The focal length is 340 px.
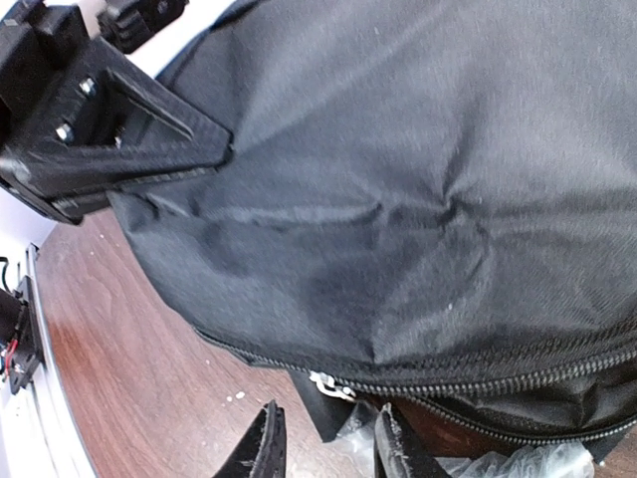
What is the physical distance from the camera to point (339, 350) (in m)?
0.076

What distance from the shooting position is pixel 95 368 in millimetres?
212

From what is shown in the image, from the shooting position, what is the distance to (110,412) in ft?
0.599

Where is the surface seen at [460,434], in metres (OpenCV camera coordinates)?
(0.056, 0.081, 0.114)

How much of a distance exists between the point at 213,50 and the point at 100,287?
0.253m

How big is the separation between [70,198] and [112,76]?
0.051 meters

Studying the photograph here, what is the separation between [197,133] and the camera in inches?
4.55

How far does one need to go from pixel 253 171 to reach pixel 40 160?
0.077 metres

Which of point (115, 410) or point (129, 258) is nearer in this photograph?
point (115, 410)

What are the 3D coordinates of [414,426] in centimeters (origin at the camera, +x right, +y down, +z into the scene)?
(3.8, 8.0, 12.3)

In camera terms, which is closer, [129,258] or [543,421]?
[543,421]

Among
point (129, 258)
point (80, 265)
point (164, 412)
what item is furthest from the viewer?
point (80, 265)

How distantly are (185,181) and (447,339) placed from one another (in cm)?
9.8

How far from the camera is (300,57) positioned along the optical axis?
0.370ft

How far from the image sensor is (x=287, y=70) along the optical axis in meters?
0.115

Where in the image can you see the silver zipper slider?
[330, 386]

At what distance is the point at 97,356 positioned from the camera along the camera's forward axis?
0.719 ft

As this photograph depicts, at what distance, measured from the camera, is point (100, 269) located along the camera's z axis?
28.6 cm
